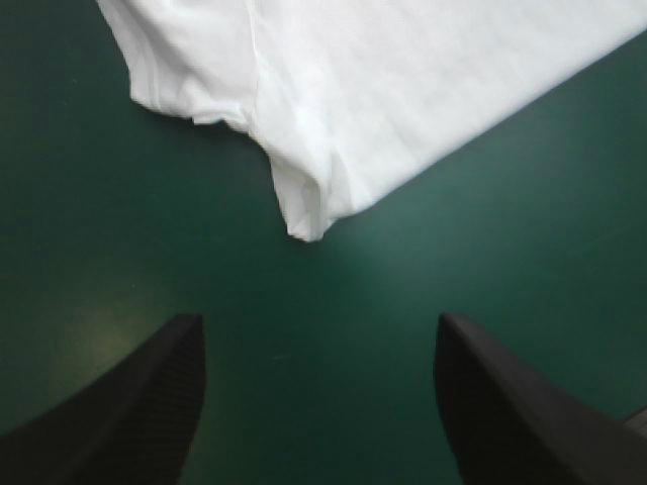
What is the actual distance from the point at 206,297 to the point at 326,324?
0.213 ft

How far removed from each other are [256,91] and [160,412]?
179 mm

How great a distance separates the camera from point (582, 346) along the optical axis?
274 millimetres

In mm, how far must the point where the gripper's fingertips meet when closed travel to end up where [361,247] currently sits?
151

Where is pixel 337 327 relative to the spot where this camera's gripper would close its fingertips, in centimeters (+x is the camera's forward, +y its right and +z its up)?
(14.8, 0.8, -2.8)

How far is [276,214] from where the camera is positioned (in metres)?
0.267

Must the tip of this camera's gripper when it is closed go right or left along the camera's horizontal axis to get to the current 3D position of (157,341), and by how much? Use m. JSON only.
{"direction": "left", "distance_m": 0.034}

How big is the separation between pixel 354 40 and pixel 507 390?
0.220 m

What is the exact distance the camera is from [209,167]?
0.872ft

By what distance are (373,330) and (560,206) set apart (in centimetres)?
12.2

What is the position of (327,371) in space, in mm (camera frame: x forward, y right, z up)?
(268, 4, -82)

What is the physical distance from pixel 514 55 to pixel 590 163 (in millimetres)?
72

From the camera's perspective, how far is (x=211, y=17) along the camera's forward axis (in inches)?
9.28

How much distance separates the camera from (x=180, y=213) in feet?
0.868

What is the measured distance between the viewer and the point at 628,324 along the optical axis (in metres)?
0.275

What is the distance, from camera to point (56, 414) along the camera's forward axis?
76mm

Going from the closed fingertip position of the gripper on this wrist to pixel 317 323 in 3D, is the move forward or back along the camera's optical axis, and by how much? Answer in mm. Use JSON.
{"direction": "forward", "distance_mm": 147}

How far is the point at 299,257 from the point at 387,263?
47mm

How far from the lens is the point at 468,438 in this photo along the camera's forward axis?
0.099 m

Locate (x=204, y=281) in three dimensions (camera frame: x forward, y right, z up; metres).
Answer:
(0.265, -0.061, -0.034)

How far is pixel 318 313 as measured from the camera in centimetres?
26.7

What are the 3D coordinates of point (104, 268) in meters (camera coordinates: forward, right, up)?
(0.264, -0.112, -0.027)
